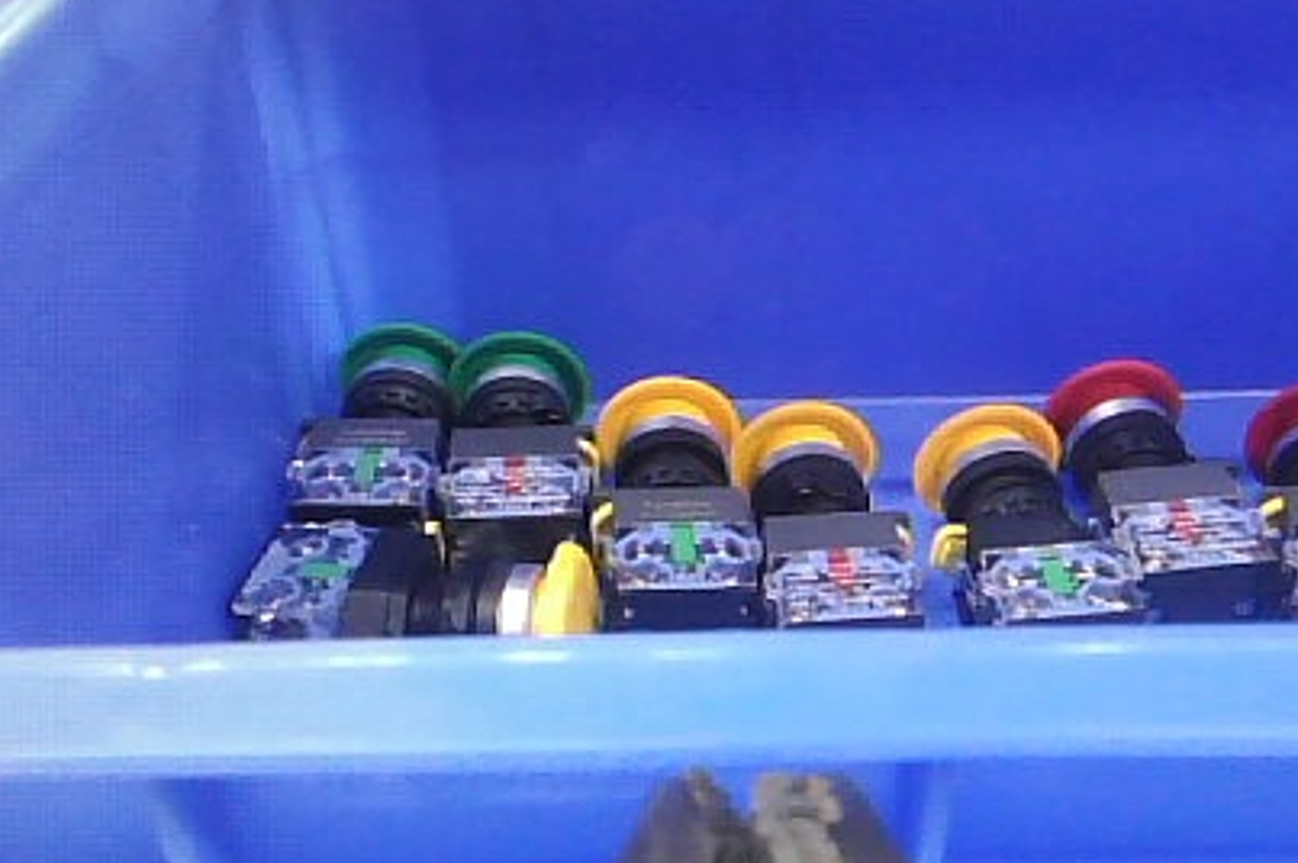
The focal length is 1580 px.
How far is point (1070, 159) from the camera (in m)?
0.419
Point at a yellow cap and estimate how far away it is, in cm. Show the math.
Location: (665, 394)
Endpoints: (598, 426), (731, 405)
Apparent size = sqrt((731 - 598)^2 + (426 - 405)^2) = 135 px
True size ≈ 3.5 cm
Depth = focal length * true size / apparent size = 1580 * 3.5 / 135 = 41.0 cm
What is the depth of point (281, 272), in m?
0.400
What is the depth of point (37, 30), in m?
0.270
